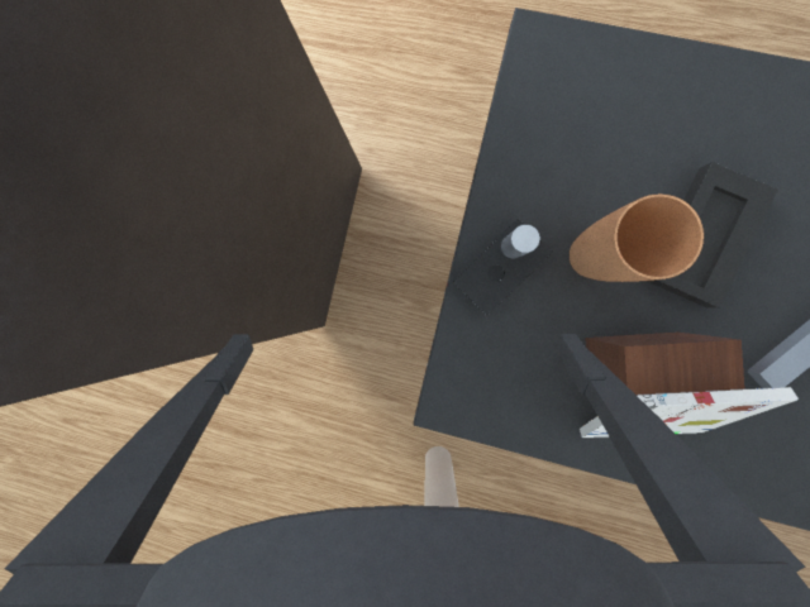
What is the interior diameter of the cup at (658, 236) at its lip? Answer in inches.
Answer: 2.8
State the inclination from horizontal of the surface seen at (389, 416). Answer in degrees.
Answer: 0
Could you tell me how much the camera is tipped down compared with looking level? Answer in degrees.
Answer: 86
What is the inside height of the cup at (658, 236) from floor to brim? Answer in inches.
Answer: 4.5
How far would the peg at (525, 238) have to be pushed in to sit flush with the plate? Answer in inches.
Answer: 2.0
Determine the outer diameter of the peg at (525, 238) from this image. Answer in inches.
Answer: 1.2
